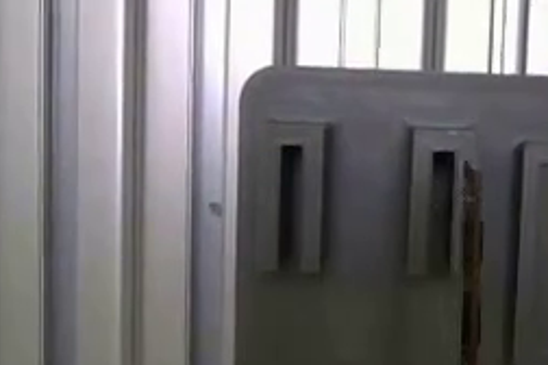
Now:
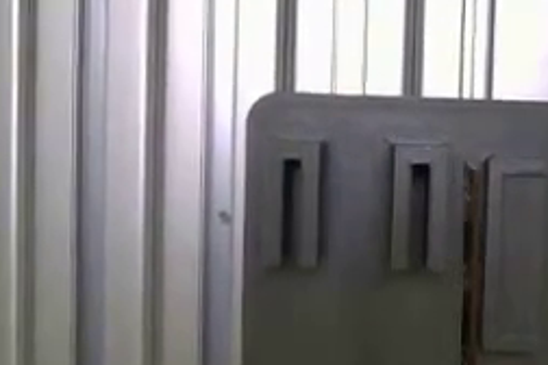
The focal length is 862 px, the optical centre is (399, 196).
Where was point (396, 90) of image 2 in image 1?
[415, 63]
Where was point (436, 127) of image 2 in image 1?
[461, 107]
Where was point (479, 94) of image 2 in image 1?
[511, 69]
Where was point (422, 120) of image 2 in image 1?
[445, 99]
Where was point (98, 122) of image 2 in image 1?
[69, 100]
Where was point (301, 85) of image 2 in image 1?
[303, 58]
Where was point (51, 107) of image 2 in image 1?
[13, 82]
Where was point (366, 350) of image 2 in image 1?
out of view
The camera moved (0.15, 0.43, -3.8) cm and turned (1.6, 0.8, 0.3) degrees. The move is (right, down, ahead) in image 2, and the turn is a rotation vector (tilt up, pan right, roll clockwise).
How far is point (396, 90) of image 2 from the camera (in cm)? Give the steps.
In image 1: (415, 63)
Lens distortion: small
Without the rotation = (415, 63) rotated by (-1.6, -0.8, -0.3) degrees = (402, 88)
Shift in x = 402 - 396 = 6 px, too small to triangulate
Depth ≈ 26.8 cm
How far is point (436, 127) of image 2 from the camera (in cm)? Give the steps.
In image 1: (461, 107)
Lens distortion: small
Without the rotation = (461, 107) rotated by (-1.6, -0.8, -0.3) degrees = (448, 131)
Shift in x = 448 - 436 = 12 px
Pixels from centre = 448 - 399 = 49 px
Depth = (focal length * move right - pixels from centre * move ahead) / shift = (862 * 0.15 - 49 * (-3.8)) / 12 = (129.3 - (-186.2)) / 12 = 315.5 / 12 = 26.3 cm
